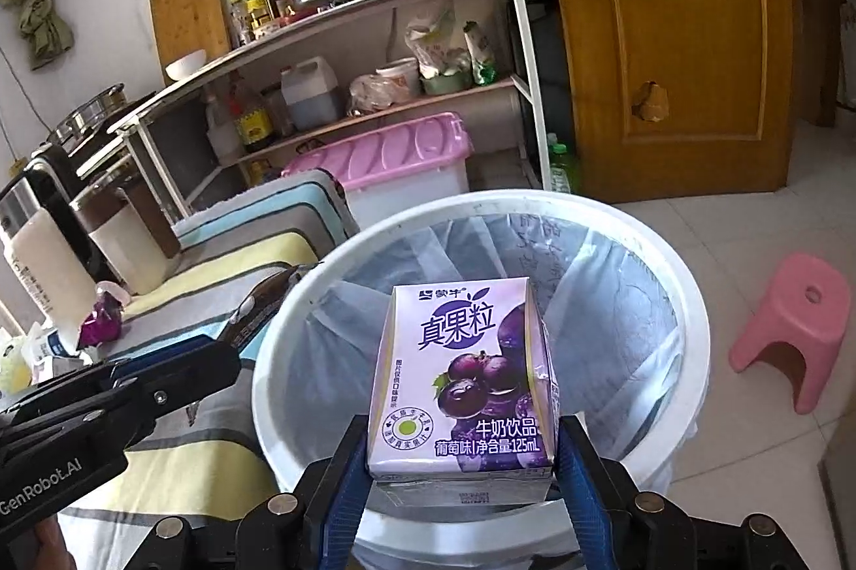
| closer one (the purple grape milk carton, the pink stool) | the purple grape milk carton |
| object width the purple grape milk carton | 5 cm |
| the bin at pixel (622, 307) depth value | 25 cm |
